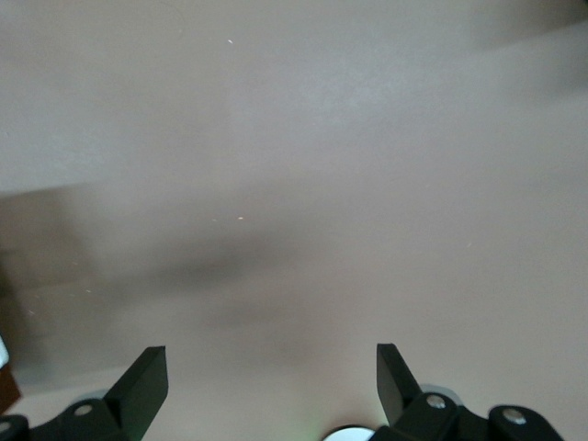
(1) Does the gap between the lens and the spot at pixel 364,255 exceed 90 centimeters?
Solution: no
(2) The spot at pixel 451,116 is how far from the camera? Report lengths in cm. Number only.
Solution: 55.1
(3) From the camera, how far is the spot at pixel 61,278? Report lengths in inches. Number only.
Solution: 24.9
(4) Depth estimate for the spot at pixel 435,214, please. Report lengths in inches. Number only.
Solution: 23.2
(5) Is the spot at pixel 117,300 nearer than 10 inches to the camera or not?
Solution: no
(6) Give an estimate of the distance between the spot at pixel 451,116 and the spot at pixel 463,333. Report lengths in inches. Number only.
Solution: 15.1
